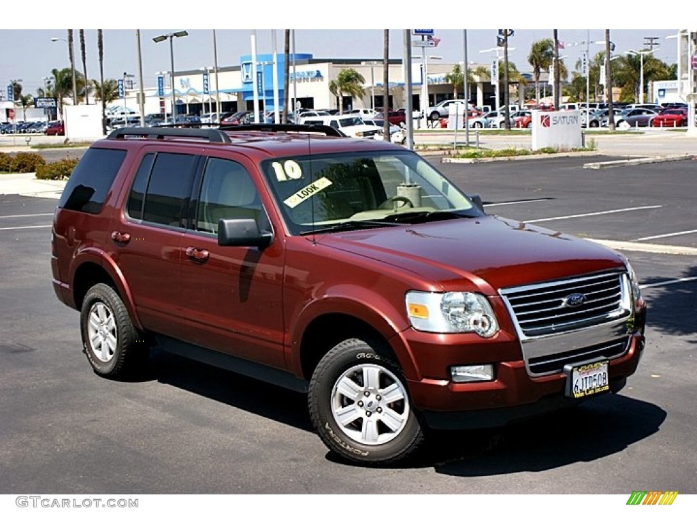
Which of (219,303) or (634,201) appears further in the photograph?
(634,201)

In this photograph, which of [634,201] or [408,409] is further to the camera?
[634,201]

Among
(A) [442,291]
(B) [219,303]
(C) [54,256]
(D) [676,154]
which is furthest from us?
(D) [676,154]

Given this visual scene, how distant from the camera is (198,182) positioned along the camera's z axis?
7461mm

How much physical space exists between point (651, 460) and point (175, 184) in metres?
3.77

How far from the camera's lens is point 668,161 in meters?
33.9

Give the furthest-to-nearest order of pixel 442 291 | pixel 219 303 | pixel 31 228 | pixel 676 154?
pixel 676 154
pixel 31 228
pixel 219 303
pixel 442 291

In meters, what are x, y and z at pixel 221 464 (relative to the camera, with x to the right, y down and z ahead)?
(-0.73, 1.17, 6.18)

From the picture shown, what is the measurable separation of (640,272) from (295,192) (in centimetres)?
684

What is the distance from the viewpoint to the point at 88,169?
869 cm

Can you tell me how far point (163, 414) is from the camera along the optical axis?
7324 millimetres

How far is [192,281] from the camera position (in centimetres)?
726

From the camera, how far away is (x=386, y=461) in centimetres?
601

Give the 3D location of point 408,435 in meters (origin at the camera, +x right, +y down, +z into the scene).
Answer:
(0.33, 0.97, 5.95)

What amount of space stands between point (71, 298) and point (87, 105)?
64.8 metres

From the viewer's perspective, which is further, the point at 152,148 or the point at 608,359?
the point at 152,148

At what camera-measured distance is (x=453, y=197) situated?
7.56m

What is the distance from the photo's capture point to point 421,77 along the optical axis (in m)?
52.3

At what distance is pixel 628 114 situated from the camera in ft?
216

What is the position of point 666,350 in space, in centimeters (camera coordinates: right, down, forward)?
(262, 73, 881)

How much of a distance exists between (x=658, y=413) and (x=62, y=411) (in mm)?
4046

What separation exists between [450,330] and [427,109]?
7282 cm

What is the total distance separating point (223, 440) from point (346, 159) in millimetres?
2097
